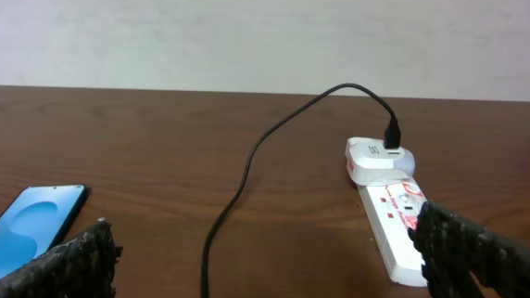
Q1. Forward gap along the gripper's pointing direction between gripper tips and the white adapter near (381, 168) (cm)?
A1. Approx. 20.7 centimeters.

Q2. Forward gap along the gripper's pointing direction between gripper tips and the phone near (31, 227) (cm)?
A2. Approx. 16.5 centimeters.

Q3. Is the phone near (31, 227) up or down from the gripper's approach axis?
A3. For pointing at the phone near (31, 227), the required vertical shift in gripper coordinates is down.

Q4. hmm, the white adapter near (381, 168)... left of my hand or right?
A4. right

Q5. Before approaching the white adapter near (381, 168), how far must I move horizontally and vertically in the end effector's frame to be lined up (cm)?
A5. Move the gripper 13.6 centimeters right and 10.1 centimeters down.

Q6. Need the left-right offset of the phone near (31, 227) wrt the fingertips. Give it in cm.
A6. Probably 23.2 centimeters left.

